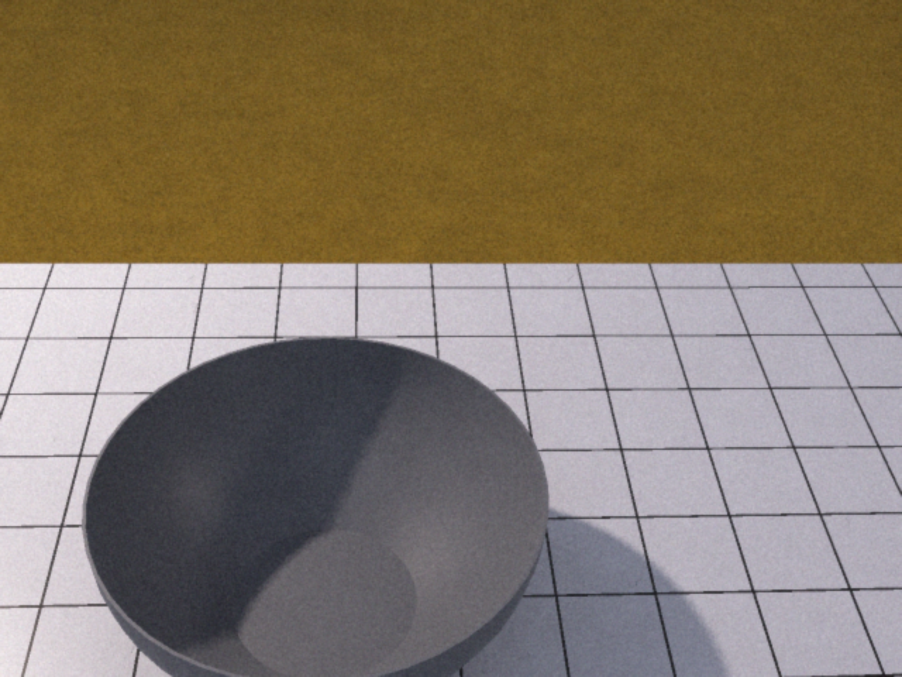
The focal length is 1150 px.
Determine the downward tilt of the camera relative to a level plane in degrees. ~40°.
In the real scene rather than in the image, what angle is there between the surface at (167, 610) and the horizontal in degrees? ~45°.
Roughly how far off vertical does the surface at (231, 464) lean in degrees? ~41°.
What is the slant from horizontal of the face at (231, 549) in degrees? ~36°.
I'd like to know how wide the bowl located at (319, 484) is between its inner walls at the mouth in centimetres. ~16 cm.
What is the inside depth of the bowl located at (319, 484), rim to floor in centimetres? ~7 cm.
